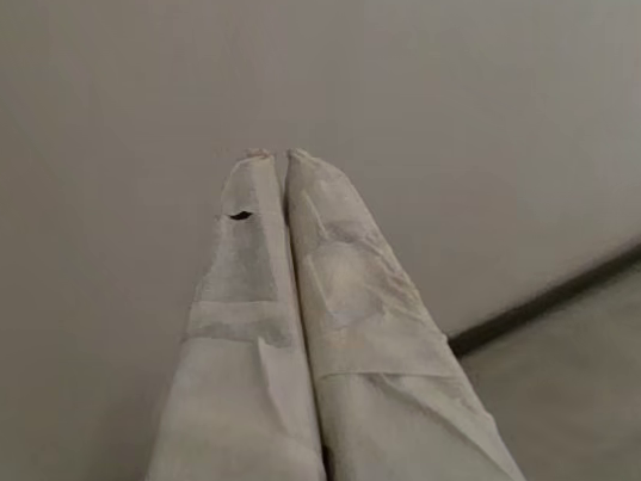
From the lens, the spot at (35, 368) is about 605 millimetres away.
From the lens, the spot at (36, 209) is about 495 millimetres away.
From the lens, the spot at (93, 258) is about 551 millimetres away.
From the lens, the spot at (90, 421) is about 683 millimetres away.
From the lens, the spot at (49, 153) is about 471 millimetres away.
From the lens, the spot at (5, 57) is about 410 millimetres away.
